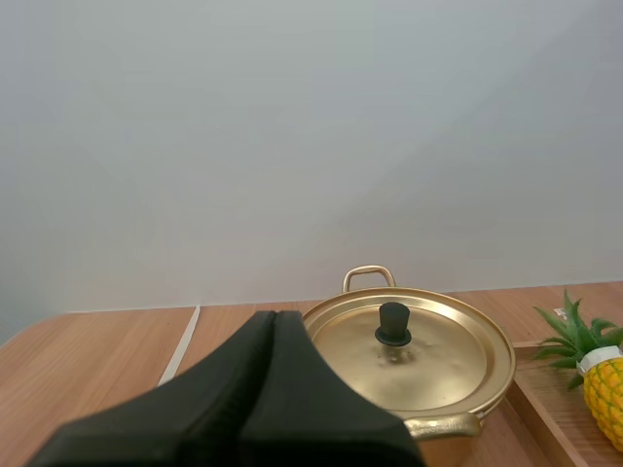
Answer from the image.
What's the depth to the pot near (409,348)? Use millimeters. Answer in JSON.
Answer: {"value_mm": 283}
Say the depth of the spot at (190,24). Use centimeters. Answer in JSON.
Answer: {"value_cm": 39.8}
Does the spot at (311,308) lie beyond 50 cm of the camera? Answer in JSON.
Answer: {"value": false}
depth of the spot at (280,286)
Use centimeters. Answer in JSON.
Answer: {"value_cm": 51.2}
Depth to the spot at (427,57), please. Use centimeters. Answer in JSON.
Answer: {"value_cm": 42.0}
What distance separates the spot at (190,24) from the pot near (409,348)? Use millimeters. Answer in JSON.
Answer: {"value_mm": 387}
